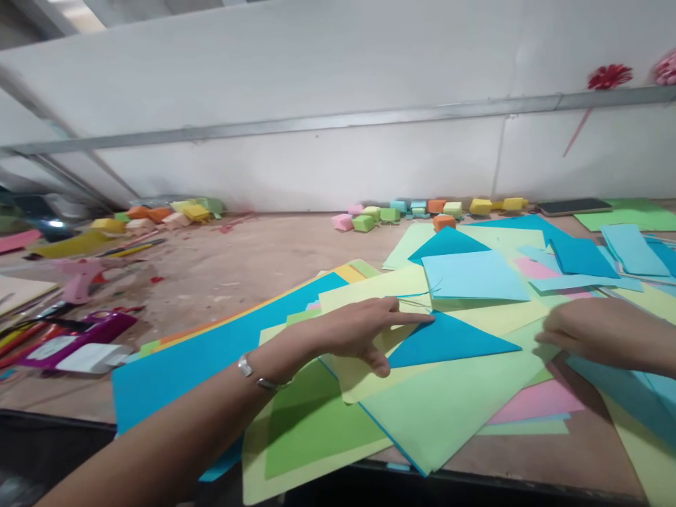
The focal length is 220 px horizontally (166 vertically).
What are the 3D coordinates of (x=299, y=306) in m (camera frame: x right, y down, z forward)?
(-0.056, 0.114, 0.403)

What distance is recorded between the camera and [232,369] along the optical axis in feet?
0.78

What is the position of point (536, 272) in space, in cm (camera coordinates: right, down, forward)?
(32.0, 4.2, 29.0)

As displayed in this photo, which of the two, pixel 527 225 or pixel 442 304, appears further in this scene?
pixel 527 225

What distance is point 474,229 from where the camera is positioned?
0.44m

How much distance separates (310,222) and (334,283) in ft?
1.08

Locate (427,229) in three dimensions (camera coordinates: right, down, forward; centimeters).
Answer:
(20.7, -7.8, 49.7)

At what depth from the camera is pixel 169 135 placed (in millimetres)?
700

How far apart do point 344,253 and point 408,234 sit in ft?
0.51

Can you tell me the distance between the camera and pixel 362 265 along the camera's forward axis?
44.9cm

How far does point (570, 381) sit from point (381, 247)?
400mm

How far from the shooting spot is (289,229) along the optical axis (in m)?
0.69

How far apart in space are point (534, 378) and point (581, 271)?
0.800ft

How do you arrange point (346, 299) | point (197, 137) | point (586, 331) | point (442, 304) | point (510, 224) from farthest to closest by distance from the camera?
point (197, 137), point (510, 224), point (346, 299), point (442, 304), point (586, 331)

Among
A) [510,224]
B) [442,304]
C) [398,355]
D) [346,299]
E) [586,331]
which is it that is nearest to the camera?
[586,331]

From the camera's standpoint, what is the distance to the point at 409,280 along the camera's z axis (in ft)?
1.21

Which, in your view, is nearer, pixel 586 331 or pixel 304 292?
pixel 586 331

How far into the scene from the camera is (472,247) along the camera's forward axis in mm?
376

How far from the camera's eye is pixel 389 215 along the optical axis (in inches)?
21.66

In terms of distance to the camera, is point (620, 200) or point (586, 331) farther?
point (620, 200)

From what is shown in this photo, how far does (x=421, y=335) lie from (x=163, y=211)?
91.7cm

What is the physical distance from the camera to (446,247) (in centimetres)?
39.5

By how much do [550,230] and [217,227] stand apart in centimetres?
90.7
